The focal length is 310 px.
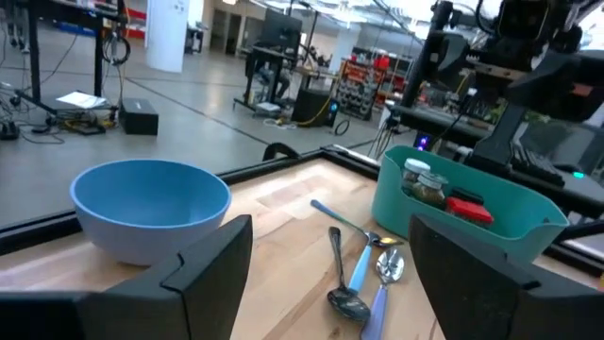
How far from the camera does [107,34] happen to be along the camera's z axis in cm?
315.3

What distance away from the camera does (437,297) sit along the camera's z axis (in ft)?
0.291

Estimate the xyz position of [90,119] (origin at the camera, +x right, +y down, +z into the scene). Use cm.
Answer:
(-206.2, -51.3, 290.8)

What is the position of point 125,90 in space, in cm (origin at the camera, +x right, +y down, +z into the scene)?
(-244.5, -113.0, 414.7)

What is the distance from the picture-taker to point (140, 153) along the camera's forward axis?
2.608 metres

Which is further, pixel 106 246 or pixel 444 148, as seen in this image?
pixel 444 148

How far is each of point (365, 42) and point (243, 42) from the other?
260.6 cm

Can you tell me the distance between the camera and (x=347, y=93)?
216.39 inches

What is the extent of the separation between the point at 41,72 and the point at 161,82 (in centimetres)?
179.7

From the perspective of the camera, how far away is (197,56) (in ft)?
21.346

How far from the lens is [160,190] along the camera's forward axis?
37.9 centimetres

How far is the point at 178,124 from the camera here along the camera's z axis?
3551 millimetres

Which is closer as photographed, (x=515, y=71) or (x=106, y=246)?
(x=106, y=246)

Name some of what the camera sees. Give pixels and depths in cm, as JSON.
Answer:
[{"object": "small jar", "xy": [423, 183], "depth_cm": 49.1}, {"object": "red packet", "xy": [468, 210], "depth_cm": 46.8}]

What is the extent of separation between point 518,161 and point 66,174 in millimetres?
2533

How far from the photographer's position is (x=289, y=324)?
290 mm

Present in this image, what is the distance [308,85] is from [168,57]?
8.468 feet

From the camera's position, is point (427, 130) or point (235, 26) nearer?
point (427, 130)
